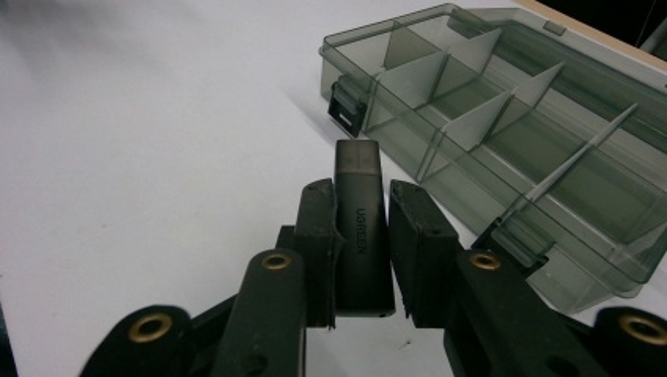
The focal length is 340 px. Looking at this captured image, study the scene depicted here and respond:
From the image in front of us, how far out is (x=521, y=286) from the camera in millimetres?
60

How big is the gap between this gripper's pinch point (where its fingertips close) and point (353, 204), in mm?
19

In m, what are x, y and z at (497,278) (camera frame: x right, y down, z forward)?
(0.030, 0.017, 0.062)

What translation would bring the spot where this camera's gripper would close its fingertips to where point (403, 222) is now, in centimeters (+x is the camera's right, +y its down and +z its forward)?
(0.8, 0.2, -3.1)

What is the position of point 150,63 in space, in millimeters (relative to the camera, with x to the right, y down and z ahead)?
(-130, -88, 241)

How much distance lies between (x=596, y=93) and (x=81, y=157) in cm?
30.9

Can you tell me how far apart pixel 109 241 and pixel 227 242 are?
0.053 metres

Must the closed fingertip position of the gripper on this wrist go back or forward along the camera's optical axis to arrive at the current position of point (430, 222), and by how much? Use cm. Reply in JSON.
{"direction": "back", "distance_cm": 3.7}

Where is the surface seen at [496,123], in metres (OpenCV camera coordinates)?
(0.100, -0.040, 0.209)

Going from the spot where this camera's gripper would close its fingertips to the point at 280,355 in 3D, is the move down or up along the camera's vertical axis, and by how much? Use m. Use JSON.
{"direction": "down", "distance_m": 0.016}

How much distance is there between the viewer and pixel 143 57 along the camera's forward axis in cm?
24.6

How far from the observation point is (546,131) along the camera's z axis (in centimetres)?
18.8

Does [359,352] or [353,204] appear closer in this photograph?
[353,204]

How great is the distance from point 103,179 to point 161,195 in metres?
0.032

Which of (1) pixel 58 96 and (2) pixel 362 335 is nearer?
(2) pixel 362 335

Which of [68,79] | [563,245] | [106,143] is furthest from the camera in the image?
[68,79]

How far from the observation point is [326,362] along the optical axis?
13.4 centimetres

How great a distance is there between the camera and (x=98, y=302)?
0.453ft

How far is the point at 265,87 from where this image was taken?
0.787ft

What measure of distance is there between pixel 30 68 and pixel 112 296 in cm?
18.3

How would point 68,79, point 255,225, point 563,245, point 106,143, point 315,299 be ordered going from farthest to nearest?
point 68,79
point 106,143
point 255,225
point 563,245
point 315,299

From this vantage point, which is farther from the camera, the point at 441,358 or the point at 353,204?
the point at 441,358

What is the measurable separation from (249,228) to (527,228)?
126 mm

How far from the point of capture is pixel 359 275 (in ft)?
0.274

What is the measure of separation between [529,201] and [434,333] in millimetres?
69

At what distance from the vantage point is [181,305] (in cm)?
14.1

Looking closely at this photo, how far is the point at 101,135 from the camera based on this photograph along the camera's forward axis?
0.194 meters
